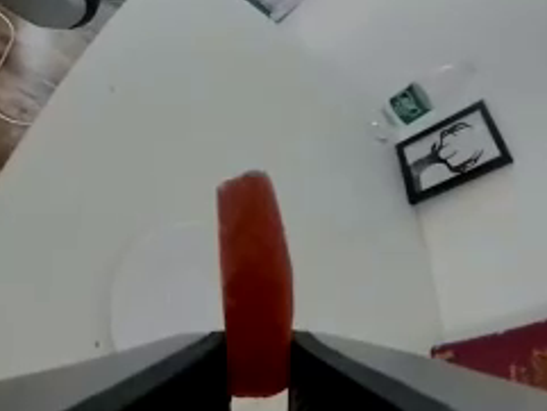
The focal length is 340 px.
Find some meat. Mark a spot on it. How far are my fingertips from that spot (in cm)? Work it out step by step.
Where the fingertips would meet: at (243, 330), depth ~ 10.7 cm
Meat: at (253, 255), depth ~ 10.0 cm
Ahead = object depth - fingertip depth = 10.0 - 10.7 = -0.7 cm
Right of the fingertips ~ 0.4 cm
Down from the fingertips ~ -2.7 cm
Distance = sqrt(ahead**2 + right**2 + down**2) = sqrt((-0.7)**2 + 0.4**2 + (-2.7)**2) = 2.8 cm
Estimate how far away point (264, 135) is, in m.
0.424
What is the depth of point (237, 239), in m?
0.102
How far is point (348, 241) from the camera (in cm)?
43.3
